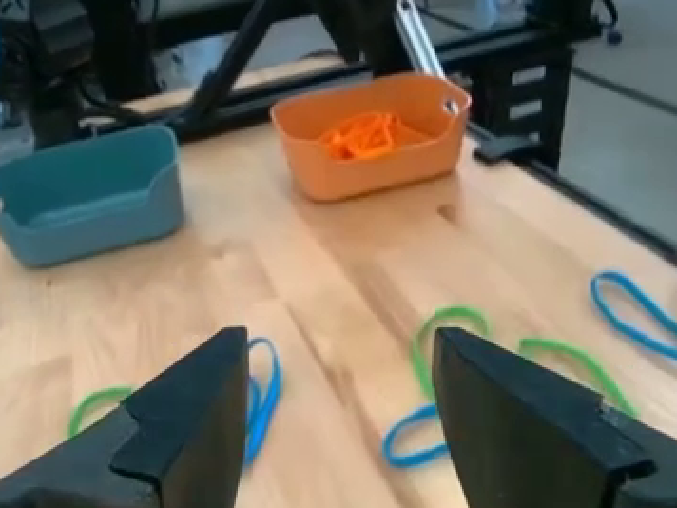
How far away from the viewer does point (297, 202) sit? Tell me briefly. 512 mm, roughly.
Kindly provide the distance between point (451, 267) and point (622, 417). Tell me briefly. Around 348 mm.
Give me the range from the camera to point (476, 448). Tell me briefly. Around 91 mm.
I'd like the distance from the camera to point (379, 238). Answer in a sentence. I'd estimate 457 mm.
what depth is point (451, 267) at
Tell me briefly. Maybe 421 mm.
